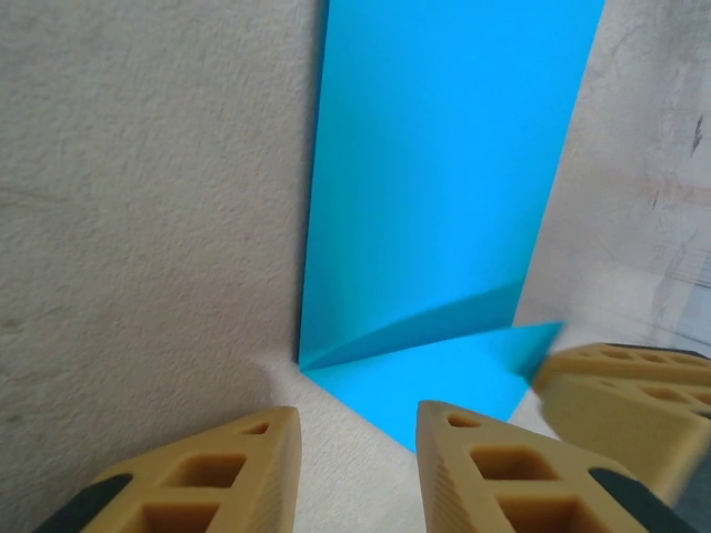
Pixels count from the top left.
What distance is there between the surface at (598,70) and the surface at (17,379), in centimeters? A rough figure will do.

19 centimeters.

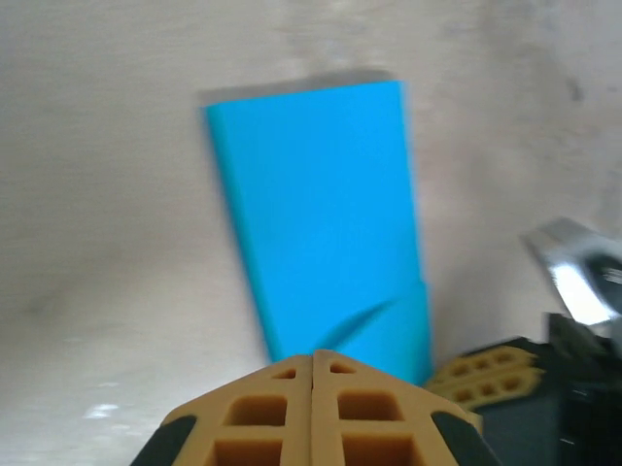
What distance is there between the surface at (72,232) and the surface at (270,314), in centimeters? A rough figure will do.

7 centimeters.

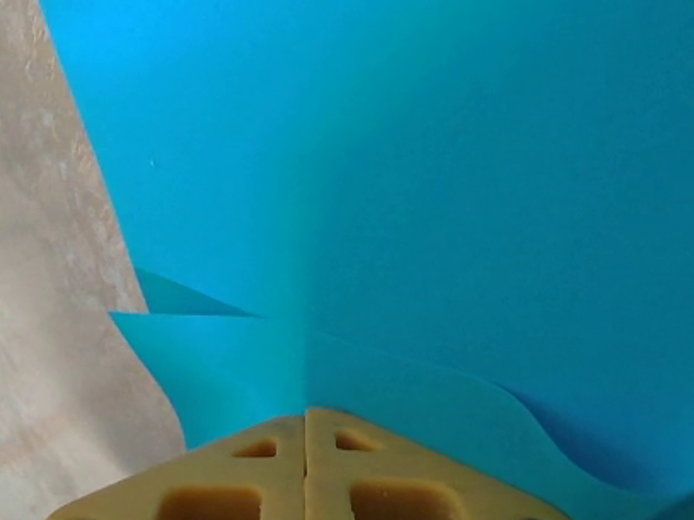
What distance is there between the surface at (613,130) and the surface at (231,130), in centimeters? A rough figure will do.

5 centimeters.

